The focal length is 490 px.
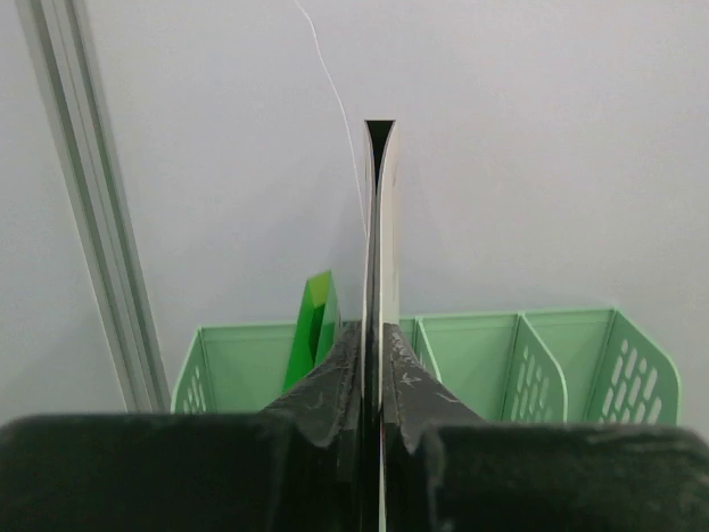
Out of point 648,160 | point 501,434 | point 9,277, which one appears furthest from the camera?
point 9,277

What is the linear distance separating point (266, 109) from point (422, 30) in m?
0.125

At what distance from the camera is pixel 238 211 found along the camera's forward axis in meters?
0.410

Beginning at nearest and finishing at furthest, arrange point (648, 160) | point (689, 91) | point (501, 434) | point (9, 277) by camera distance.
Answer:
point (501, 434)
point (689, 91)
point (648, 160)
point (9, 277)

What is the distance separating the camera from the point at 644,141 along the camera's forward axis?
327 mm

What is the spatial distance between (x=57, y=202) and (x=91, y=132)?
0.199 ft

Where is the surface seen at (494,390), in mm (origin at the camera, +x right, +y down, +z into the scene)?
(116, 102, 396)

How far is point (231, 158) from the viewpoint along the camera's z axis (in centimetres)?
39.1

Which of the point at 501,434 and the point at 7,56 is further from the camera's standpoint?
the point at 7,56

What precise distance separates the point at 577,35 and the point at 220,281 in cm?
34.0

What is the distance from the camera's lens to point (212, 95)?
0.371 metres

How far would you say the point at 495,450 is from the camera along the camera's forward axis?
0.032 m

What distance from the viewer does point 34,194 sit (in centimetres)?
37.1

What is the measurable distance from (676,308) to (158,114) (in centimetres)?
43.3

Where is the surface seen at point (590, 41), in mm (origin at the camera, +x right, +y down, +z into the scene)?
(153, -145, 309)

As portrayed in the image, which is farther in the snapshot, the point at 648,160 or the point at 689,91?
the point at 648,160

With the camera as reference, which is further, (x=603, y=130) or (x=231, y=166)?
(x=231, y=166)

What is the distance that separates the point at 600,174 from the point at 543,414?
0.175 meters

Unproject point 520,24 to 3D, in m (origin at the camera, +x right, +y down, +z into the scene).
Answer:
(0.108, -0.157, 0.313)

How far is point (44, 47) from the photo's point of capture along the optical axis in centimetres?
35.4

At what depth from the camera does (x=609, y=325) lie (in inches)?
14.90

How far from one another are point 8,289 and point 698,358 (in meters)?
0.535

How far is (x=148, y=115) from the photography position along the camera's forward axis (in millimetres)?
388
